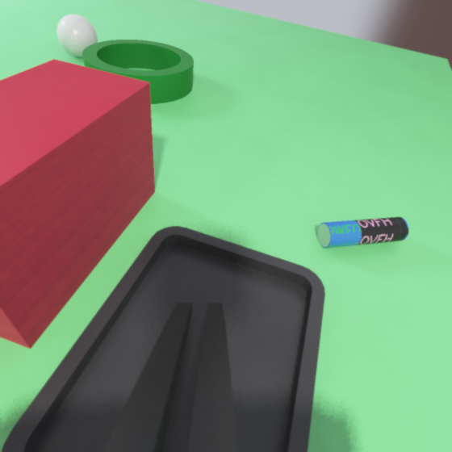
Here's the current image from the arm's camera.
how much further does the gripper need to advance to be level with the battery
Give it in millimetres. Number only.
44

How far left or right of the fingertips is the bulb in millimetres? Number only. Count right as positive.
-137

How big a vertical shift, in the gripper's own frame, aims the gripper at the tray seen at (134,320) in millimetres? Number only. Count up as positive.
-4

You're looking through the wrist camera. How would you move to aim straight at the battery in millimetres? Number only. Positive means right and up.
[+85, +22]

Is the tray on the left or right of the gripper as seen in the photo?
left

